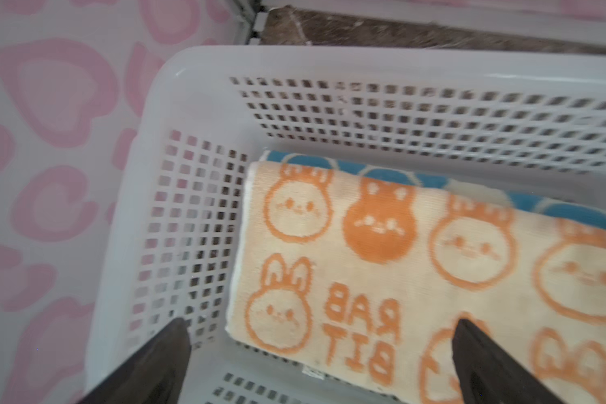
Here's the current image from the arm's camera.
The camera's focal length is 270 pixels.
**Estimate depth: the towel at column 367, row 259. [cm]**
approximately 19.0 centimeters

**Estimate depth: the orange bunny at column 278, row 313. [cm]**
approximately 19.9 centimeters

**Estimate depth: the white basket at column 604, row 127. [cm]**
approximately 15.0 centimeters

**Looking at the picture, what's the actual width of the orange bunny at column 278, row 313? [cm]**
approximately 4.4 centimeters

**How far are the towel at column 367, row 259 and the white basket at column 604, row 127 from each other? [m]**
approximately 0.152 meters

